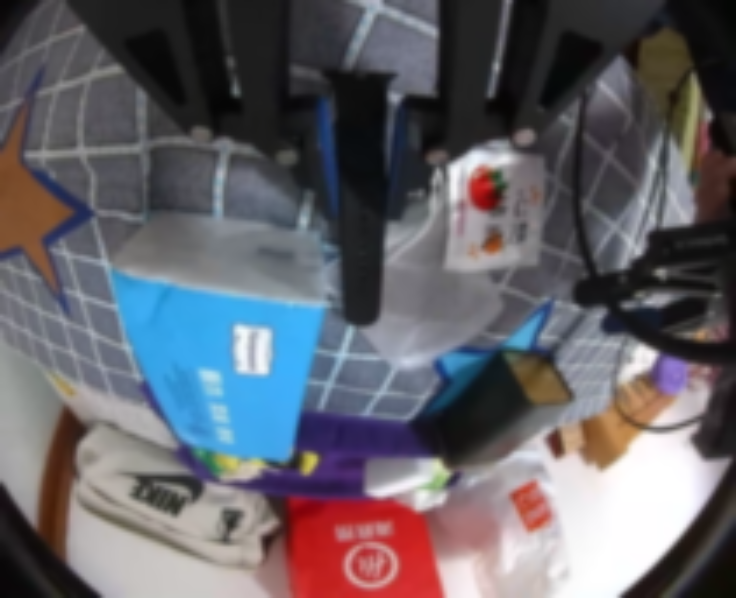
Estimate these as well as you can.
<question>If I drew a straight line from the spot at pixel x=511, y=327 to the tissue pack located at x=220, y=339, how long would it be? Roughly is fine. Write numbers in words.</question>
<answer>one hundred ninety-four millimetres</answer>
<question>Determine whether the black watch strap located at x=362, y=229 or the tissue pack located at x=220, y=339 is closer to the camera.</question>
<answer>the tissue pack</answer>
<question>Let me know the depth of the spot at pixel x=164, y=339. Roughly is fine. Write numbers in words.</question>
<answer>eighty-nine millimetres</answer>
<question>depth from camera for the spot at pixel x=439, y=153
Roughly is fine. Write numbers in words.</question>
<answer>seventy-four millimetres</answer>
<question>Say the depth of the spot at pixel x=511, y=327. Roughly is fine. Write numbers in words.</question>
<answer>one hundred ninety-three millimetres</answer>
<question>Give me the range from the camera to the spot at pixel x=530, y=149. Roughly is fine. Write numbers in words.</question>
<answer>one hundred nineteen millimetres</answer>
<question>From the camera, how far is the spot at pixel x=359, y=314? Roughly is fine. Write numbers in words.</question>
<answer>one hundred fifty-eight millimetres</answer>
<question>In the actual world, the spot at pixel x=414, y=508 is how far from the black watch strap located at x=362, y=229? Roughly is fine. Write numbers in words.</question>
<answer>three hundred eighty-one millimetres</answer>
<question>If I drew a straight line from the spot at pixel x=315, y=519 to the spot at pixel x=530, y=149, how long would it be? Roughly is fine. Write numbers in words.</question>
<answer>four hundred ninety-seven millimetres</answer>
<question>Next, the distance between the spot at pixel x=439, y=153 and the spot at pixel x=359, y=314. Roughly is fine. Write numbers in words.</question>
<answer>one hundred three millimetres</answer>
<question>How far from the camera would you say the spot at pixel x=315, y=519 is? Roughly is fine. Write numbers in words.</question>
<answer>three hundred fifteen millimetres</answer>
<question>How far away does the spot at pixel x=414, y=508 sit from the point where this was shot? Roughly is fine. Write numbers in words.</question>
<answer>two hundred ninety-seven millimetres</answer>
